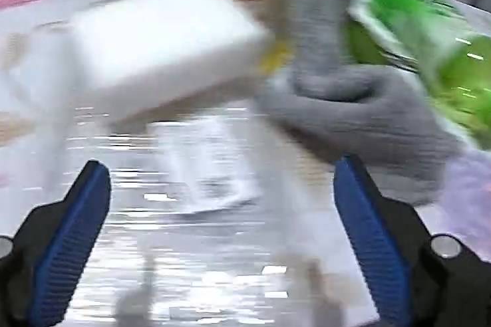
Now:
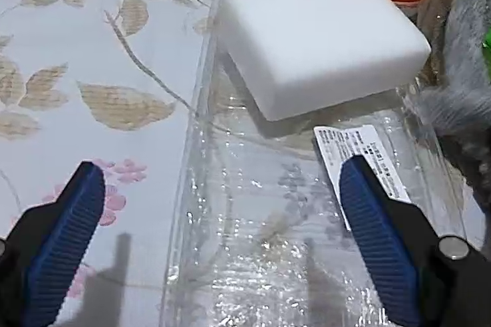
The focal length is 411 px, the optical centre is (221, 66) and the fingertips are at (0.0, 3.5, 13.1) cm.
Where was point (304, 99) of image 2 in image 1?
[134, 99]
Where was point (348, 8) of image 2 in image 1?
[179, 10]
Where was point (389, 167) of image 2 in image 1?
[231, 153]
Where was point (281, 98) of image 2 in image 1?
[114, 101]
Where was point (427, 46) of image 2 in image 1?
[265, 34]
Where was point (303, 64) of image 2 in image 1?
[129, 67]
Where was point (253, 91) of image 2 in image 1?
[91, 99]
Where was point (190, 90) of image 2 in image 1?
[53, 106]
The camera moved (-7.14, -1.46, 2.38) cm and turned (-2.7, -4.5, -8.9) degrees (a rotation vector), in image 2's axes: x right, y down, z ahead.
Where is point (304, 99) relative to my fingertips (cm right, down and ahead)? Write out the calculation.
In image 1: (134, 99)
Lens distortion: small
Corrected for the turn = (134, 99) rotated by (2.7, 4.5, 8.9) degrees = (165, 68)
Parallax in x = 165 - 304 = -139 px
Pixels from centre = 165 - 221 = -56 px
Depth = (focal length · move right - pixels from centre · move ahead) / parallax = (411 · (-7.14) - (-56) · 2.38) / (-139) = (-2934.54 - (-133.28)) / (-139) = -2801.26 / (-139) = 20.2 cm
Right of the camera = (x - centre x) · depth / focal length = (304 - 221) · 20.2 / 411 = 4.1 cm
Down from the camera = (y - centre y) · depth / focal length = (99 - 66) · 20.2 / 411 = 1.6 cm
Offset = (right, down, depth) - fingertips = (4.1, 1.6, 20.2) - (0.0, 3.5, 13.1) = (4.1, -1.9, 7.1) cm
Would the fingertips close on that exact spot? no
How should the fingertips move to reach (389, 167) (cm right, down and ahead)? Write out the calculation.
In image 1: (231, 153)
Lens distortion: too large to triangulate
Depth by eye ≈ 19.9 cm
Right of the camera ≈ 8.9 cm
Down from the camera ≈ 5.3 cm
Offset = (right, down, depth) - fingertips = (8.9, 5.3, 19.9) - (0.0, 3.5, 13.1) = (8.9, 1.8, 6.8) cm
Would the fingertips close on that exact spot? no
